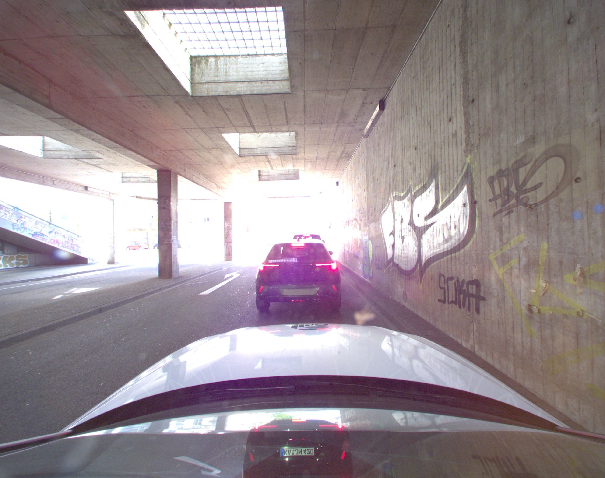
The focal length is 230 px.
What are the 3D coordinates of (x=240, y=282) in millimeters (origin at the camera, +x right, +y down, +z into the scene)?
(-2379, 1566, 8068)

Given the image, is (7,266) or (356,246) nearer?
(356,246)

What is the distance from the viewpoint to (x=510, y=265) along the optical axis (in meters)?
2.27

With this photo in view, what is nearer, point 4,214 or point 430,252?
point 430,252

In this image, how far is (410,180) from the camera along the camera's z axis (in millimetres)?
4386

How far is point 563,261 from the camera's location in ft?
5.92

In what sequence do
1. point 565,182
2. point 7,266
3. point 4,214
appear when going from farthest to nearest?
point 7,266, point 4,214, point 565,182

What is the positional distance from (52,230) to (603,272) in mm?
20803

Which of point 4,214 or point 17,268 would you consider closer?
point 4,214

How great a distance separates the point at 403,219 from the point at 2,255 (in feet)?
67.3

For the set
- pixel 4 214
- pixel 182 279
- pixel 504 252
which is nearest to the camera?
pixel 504 252

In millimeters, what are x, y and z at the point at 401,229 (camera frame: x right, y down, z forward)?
(2014, -165, 4809)

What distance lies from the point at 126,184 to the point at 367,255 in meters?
14.0

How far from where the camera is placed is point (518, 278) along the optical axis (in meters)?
2.20

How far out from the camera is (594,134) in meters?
1.59

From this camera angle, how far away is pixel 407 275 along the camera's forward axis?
180 inches

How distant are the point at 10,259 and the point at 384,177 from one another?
2039cm

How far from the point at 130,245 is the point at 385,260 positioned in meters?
53.3

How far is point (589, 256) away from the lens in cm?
164

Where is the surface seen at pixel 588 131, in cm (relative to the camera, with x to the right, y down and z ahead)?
(202, -76, 162)

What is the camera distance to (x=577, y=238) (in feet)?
5.61

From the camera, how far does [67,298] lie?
5.88 meters

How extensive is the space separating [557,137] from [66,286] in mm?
12752
